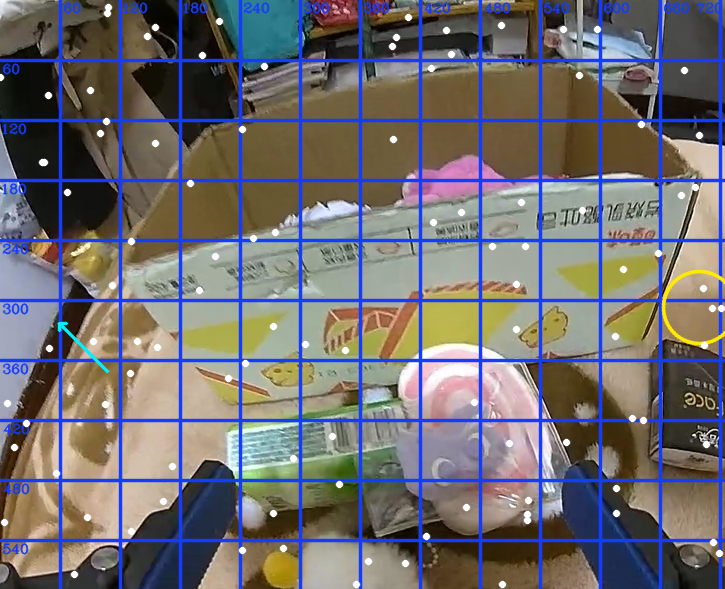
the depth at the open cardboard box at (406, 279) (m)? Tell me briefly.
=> 0.169 m.
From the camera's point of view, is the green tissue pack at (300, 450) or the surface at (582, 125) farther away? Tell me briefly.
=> It's the surface at (582, 125).
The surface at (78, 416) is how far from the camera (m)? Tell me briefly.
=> The depth is 0.287 m.
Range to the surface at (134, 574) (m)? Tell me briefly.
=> 0.061 m from the camera.
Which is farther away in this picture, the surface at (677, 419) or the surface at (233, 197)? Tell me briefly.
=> I think the surface at (233, 197).
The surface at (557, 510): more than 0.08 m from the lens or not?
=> Yes
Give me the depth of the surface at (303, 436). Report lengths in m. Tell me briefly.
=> About 0.166 m from the camera.
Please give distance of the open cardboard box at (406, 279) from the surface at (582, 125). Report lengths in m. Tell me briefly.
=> Close to 0.171 m.
